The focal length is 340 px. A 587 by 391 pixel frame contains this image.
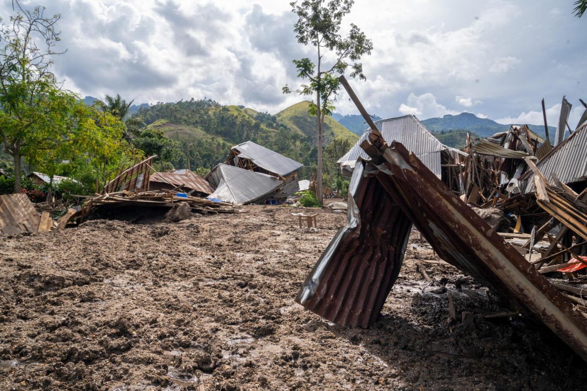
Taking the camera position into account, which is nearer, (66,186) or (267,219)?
(267,219)

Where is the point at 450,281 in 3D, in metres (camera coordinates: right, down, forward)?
(2.30, 1.25, 5.04)

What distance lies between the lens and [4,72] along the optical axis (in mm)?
12242

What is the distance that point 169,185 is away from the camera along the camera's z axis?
21156 millimetres

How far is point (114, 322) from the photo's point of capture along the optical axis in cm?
354

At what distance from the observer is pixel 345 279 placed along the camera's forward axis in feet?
11.6

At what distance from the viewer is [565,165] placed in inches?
280

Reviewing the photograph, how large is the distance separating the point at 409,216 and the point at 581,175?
518 centimetres

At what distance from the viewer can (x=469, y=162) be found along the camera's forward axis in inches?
461

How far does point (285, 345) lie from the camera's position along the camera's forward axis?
10.7 feet

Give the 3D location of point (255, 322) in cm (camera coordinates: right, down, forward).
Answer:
(-41, 137, 372)

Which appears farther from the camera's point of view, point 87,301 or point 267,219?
point 267,219

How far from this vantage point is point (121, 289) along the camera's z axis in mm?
4723

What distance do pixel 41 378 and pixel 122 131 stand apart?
18247mm

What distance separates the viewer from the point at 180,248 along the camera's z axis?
282 inches

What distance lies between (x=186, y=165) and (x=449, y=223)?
57503 mm

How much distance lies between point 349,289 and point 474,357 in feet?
3.99

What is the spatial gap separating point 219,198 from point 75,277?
14582 millimetres

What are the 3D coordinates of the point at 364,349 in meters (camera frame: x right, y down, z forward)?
(0.64, 1.40, 3.14)

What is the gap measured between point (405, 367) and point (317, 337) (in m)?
0.87

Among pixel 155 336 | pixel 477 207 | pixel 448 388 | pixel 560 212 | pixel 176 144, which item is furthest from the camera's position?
pixel 176 144

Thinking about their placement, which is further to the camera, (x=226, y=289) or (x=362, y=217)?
(x=226, y=289)

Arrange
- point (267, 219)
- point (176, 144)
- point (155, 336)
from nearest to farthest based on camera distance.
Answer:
point (155, 336), point (267, 219), point (176, 144)
